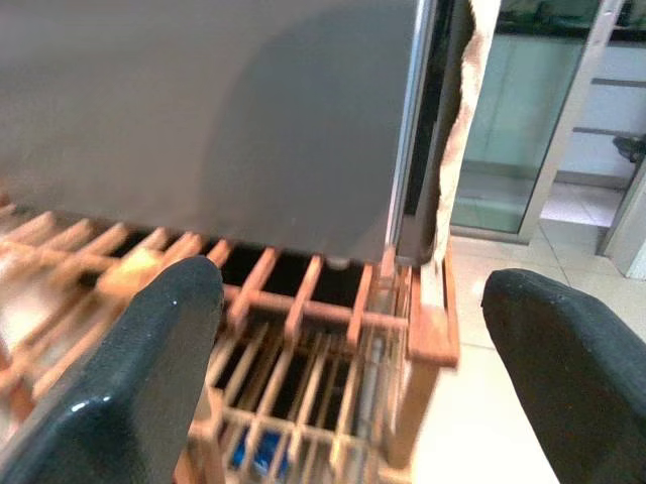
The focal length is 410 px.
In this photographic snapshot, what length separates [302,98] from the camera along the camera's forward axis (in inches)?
11.48

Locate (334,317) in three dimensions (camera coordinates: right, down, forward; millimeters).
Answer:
(6, 59, 318)

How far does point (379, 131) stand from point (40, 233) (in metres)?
0.35

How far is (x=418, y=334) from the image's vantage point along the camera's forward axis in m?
0.31

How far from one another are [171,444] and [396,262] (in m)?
0.29

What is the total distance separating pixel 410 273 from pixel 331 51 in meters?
0.19

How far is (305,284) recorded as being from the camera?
0.34m

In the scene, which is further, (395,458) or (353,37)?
(395,458)

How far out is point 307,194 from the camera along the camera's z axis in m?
0.33

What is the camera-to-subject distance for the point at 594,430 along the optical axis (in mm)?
65

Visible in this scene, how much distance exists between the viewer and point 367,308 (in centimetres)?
34.7

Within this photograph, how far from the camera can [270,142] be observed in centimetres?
31.6

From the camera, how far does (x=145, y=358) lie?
62 mm

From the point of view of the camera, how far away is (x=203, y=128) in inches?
12.66

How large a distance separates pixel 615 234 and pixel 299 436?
1.51 meters

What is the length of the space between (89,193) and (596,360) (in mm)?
421

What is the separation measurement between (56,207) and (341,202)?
28.8 centimetres

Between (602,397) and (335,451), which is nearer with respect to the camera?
(602,397)

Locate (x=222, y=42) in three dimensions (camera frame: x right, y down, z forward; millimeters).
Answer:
(-71, -136, 283)

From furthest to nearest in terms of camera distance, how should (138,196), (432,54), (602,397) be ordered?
(138,196) → (432,54) → (602,397)

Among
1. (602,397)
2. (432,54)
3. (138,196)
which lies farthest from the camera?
(138,196)

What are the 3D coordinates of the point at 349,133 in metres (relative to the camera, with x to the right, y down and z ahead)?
(0.017, -0.077, 0.298)

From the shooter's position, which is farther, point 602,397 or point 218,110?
point 218,110
